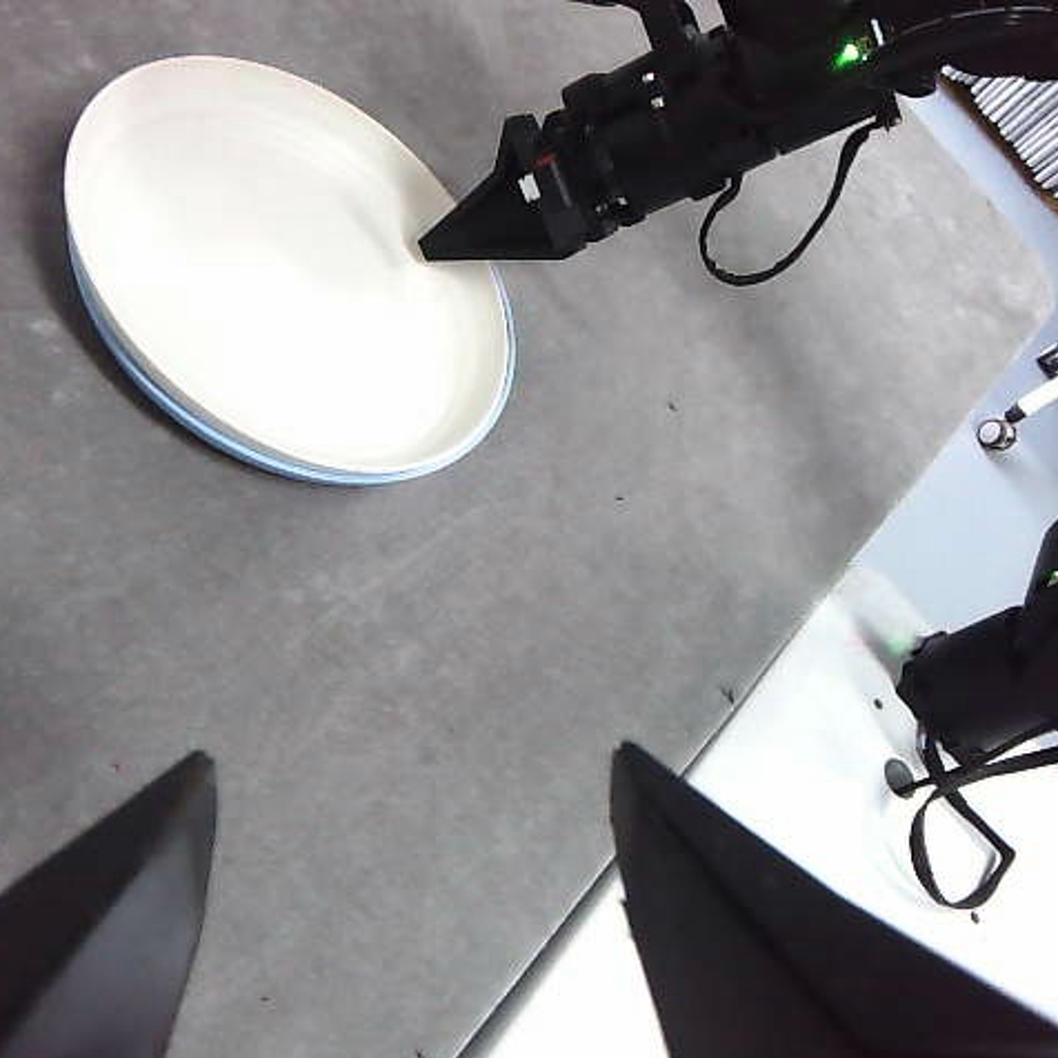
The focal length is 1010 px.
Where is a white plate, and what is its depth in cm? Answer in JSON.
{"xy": [250, 212], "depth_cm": 46.2}
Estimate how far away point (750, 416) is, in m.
0.58
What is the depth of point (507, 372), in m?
0.47
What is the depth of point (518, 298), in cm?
52.9
